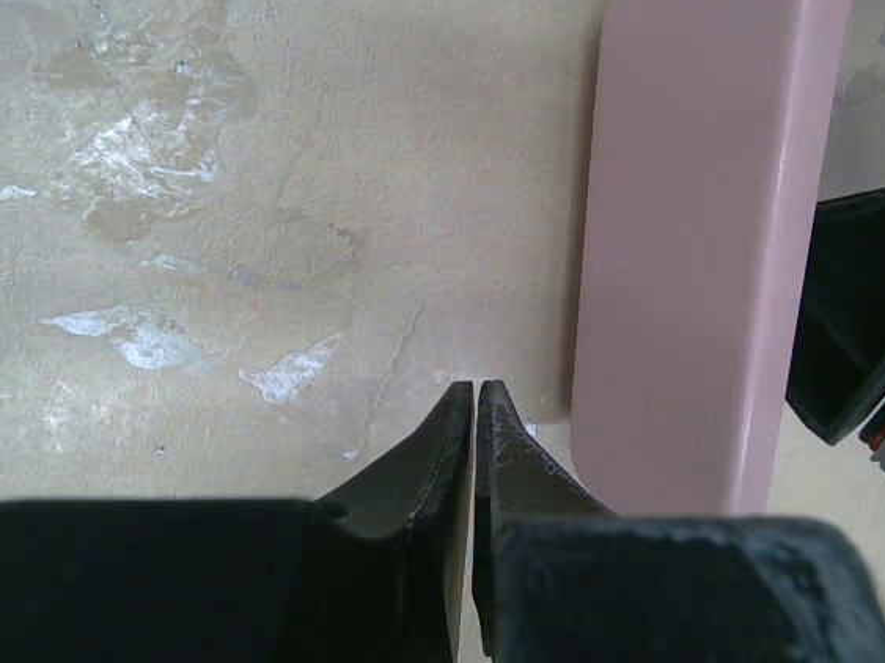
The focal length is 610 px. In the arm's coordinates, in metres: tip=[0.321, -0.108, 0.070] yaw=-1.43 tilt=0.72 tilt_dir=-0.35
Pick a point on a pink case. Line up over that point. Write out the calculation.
Pink case: at (725, 30)
Going straight down, the gripper lands at: (417, 334)
Offset right in the picture ≈ 0.056 m
Offset up in the picture ≈ 0.085 m
Picture right, in the arm's axes = (cos(yaw), sin(yaw)) = (cos(-1.43), sin(-1.43)) = (0.140, -0.990)
Picture up, in the arm's axes = (-sin(yaw), cos(yaw)) = (0.990, 0.140)
Move = offset right * picture right + offset up * picture up = 0.056 * (0.140, -0.990) + 0.085 * (0.990, 0.140) = (0.092, -0.044) m
Goal = tip + move = (0.321, -0.108) + (0.092, -0.044) = (0.413, -0.152) m
Distance to move = sqrt(0.092^2 + (-0.044)^2) = 0.102 m
Lined up before moving (within 0.02 m)? 0.102 >= 0.02, so no
